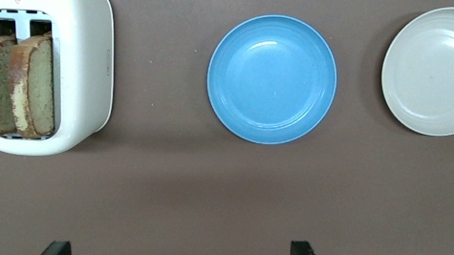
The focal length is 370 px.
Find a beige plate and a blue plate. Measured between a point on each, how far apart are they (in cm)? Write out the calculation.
Beige plate: pixel (443, 72), depth ≈ 58.2 cm
Blue plate: pixel (271, 78), depth ≈ 58.4 cm
Offset across the image ≈ 27.3 cm
Depth offset = 58.4 − 58.2 = 0.2 cm
Total distance = √(offset across the image² + depth offset²) = √(27.3² + 0.2²) = 27.3 cm
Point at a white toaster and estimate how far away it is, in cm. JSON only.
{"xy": [83, 67], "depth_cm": 44.5}
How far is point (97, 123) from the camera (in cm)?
54.0
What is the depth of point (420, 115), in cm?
59.0
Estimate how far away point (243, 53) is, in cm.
57.6
